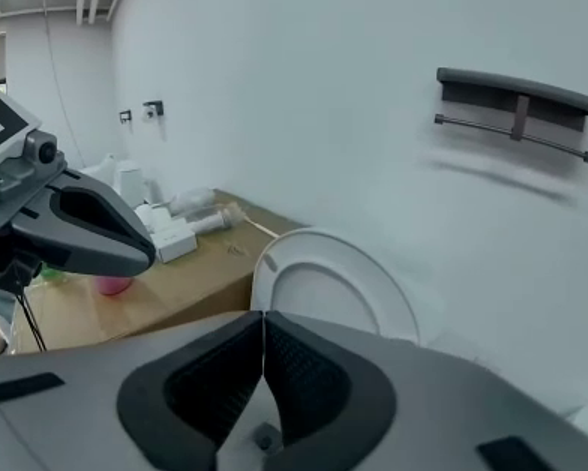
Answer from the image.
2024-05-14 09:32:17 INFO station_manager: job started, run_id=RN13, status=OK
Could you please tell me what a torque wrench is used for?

A torque wrench is used to tighten bolts or nuts to a specified torque.

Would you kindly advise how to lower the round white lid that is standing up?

Lower it slowly and gently.

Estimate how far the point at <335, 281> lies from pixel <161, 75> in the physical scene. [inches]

approx. 64.3 inches

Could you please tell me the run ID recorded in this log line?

The run ID is RN13.

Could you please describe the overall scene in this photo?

The view looks past dark grey gripper jaws toward a pale wall, with a raised white toilet lid in front of it. To the left, a brown surface holds assorted white and clear items, and part of another grey robotic device is visible. A dark bar-like fixture is mounted on the wall at the right.

